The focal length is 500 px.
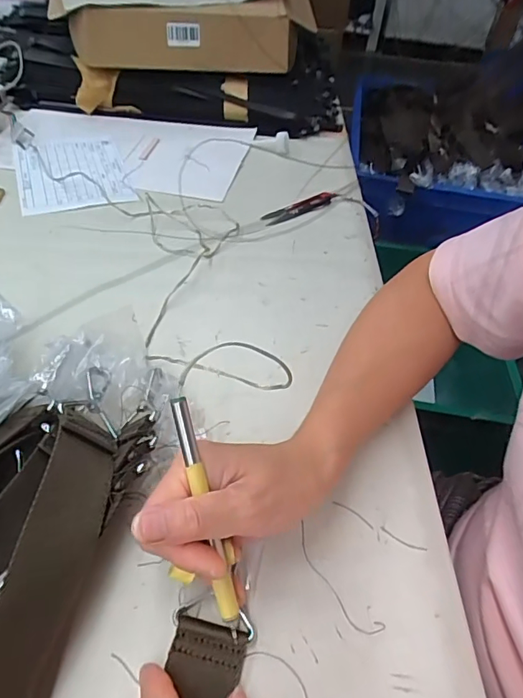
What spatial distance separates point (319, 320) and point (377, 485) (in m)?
0.19

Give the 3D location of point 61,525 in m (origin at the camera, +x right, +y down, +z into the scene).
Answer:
(-0.108, 0.095, 0.268)

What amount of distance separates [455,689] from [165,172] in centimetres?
67.4

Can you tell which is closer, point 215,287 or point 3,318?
point 3,318

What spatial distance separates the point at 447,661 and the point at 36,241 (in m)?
0.54

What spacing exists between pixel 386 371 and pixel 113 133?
2.158 ft

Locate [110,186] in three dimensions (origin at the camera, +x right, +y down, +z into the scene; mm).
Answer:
(-204, -220, 672)

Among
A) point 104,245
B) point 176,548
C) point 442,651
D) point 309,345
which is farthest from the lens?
point 104,245

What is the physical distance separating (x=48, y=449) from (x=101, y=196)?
0.43m

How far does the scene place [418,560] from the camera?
31.9 cm

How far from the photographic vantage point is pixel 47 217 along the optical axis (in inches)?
23.68

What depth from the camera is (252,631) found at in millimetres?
282

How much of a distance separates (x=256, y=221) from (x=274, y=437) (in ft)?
1.09

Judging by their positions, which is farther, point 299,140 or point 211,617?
point 299,140

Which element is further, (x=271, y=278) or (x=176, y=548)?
(x=271, y=278)

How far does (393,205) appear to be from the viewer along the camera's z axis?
4.373 feet

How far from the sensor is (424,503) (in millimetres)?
345

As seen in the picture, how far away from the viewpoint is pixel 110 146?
2.506ft

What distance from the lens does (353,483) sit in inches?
14.04

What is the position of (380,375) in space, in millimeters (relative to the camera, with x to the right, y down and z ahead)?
(88, 20, 368)

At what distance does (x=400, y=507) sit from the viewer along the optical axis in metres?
0.34

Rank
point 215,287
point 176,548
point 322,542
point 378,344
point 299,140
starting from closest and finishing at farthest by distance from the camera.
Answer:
1. point 176,548
2. point 322,542
3. point 378,344
4. point 215,287
5. point 299,140

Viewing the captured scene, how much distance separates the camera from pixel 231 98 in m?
0.85
